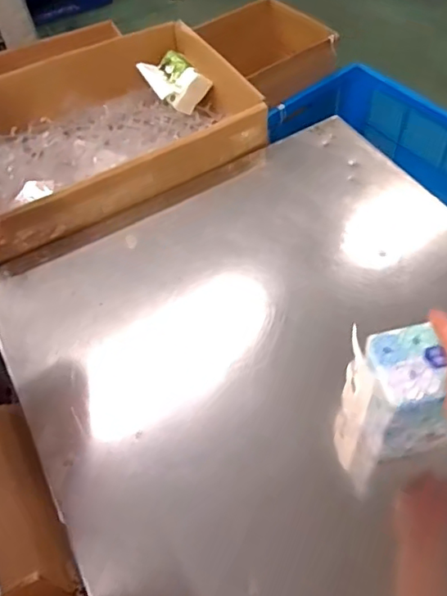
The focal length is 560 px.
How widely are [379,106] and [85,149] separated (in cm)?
108.8

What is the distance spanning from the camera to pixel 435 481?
86.5 centimetres

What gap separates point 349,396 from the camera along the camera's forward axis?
737 mm

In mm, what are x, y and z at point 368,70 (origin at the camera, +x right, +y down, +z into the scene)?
(482, -755, 1732)

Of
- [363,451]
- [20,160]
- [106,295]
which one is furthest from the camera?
[20,160]

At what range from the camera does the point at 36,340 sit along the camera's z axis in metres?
0.862

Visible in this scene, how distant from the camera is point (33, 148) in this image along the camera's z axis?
1.099 meters

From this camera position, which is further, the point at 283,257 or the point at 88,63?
the point at 88,63

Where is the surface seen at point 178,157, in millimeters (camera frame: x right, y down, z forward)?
(-79, -255, 985)

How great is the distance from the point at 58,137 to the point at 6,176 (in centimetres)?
13.0

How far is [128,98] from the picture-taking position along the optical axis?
1.199m

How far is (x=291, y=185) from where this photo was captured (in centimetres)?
99.0

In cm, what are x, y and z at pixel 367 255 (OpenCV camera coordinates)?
(25.2, -7.9, 96.2)

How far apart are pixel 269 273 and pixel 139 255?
0.727ft

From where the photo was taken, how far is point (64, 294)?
891 millimetres

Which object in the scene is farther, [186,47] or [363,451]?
[186,47]

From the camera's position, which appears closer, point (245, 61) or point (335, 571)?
point (335, 571)

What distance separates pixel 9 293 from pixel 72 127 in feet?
1.453

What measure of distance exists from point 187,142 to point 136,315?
31.7 cm

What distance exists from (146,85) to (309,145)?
0.421m

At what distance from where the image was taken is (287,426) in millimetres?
790

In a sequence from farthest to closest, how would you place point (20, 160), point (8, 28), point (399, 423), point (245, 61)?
point (245, 61)
point (8, 28)
point (20, 160)
point (399, 423)

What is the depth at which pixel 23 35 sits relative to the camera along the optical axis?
1.443 m
